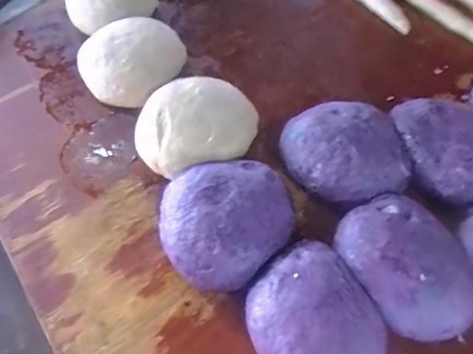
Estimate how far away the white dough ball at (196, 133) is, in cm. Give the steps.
Endpoints: (134, 127), (258, 127)
Real span ≈ 17.9 cm
Apparent span = 258 - 134 = 124 px
Focal length ≈ 430 px
Distance = focal length × real span / apparent span = 430 × 17.9 / 124 = 62.1 cm
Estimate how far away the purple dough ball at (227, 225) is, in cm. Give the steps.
Endpoints: (158, 223), (295, 223)
Real span ≈ 17.3 cm
Apparent span = 295 - 158 = 137 px
Distance = focal length × real span / apparent span = 430 × 17.3 / 137 = 54.3 cm
